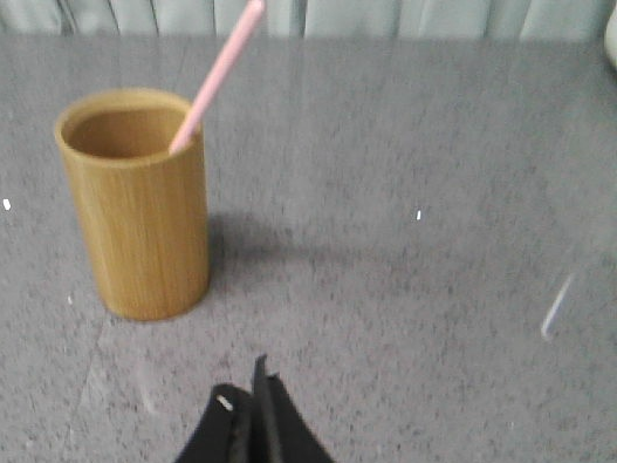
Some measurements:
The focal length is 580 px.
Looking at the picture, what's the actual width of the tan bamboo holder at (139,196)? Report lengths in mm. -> It measures about 76 mm.
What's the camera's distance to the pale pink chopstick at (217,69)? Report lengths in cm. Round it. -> About 28 cm.
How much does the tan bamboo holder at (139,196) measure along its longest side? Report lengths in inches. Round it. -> Probably 6 in.
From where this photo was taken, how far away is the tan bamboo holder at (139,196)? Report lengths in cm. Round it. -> The depth is 31 cm.
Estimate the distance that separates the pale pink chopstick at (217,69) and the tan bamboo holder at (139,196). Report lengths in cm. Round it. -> About 8 cm apart.
